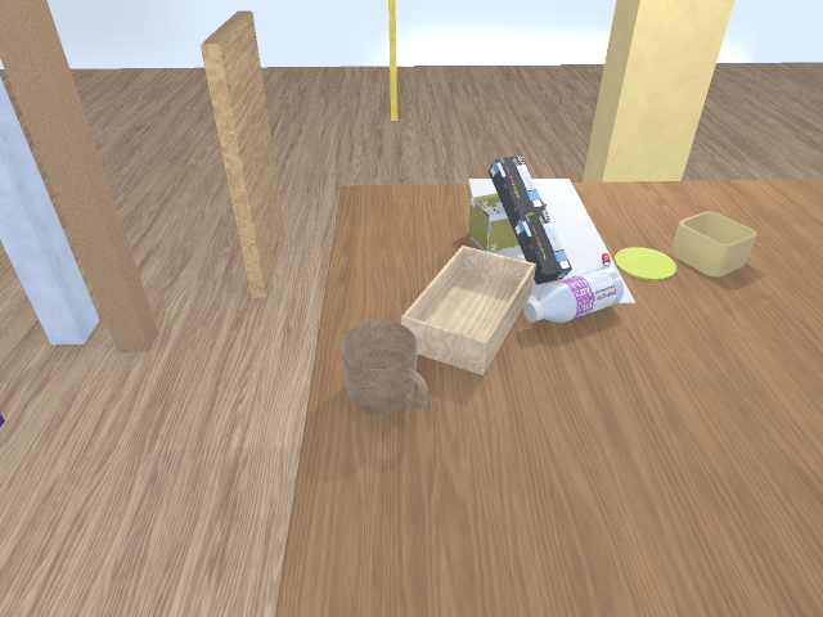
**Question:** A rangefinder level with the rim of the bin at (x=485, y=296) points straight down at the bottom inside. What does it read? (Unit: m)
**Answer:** 0.050

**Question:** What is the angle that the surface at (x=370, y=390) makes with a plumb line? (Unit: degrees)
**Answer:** 3

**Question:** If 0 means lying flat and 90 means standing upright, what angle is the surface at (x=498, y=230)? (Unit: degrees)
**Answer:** 90

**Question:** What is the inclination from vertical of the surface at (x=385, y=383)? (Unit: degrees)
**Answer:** 2

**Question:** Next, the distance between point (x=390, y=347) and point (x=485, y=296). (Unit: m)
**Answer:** 0.217

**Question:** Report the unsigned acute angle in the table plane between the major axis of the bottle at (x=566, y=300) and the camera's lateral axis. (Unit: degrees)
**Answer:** 27

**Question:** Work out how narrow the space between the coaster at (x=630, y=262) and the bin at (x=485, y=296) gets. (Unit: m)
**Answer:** 0.175

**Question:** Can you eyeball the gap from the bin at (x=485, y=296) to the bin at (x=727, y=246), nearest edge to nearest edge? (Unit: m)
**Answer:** 0.289

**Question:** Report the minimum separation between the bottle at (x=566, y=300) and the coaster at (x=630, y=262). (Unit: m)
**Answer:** 0.088

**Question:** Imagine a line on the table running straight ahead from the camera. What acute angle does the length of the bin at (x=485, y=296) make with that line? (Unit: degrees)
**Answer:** 27

